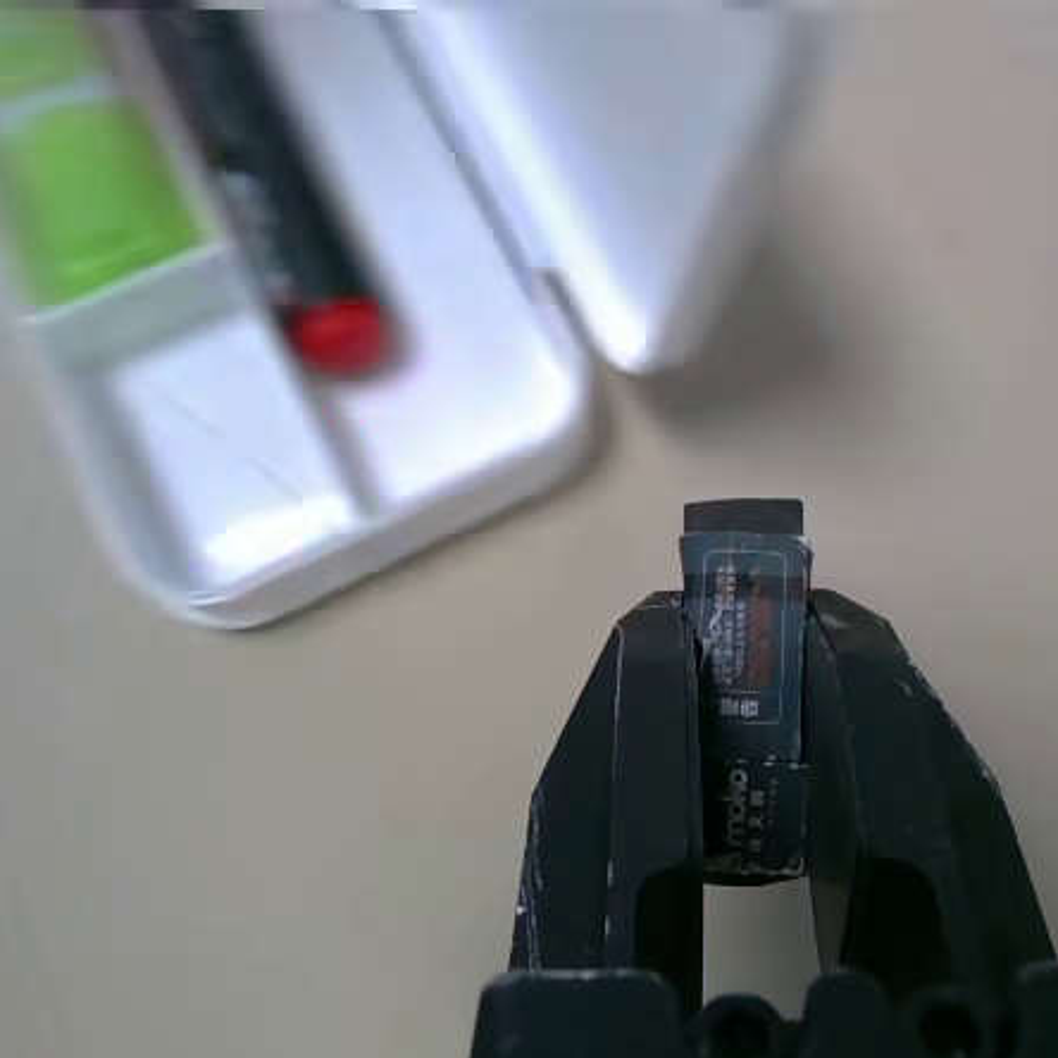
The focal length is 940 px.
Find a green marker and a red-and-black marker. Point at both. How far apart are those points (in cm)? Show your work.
Green marker: pixel (94, 208), depth: about 16.8 cm
Red-and-black marker: pixel (294, 244), depth: about 16.6 cm
Difference in the image plane: about 3.8 cm
Depth difference = 16.8 - 16.6 = 0.2 cm
Total distance = sqrt(difference in the image plane^2 + depth difference^2) = sqrt(3.8^2 + 0.2^2) = 3.8 cm
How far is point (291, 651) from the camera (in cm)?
16.6
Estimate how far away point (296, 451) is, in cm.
17.0
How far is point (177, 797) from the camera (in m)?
0.158
